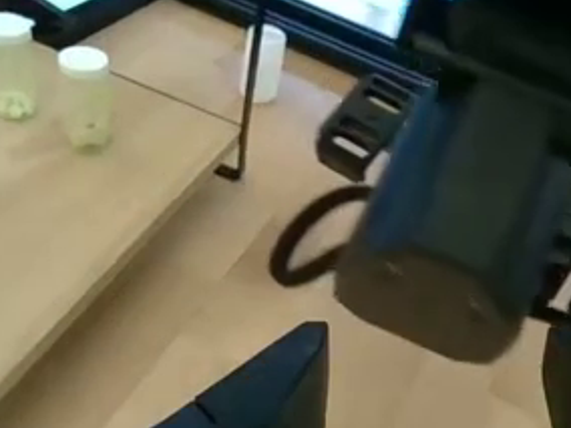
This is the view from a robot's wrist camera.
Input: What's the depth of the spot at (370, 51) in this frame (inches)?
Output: 27.5in
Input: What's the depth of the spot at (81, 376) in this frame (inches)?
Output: 14.4in
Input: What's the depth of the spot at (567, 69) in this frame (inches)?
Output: 6.4in
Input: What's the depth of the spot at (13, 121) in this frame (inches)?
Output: 17.4in
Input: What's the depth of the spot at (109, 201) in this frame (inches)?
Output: 15.9in
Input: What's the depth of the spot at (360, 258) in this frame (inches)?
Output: 6.8in
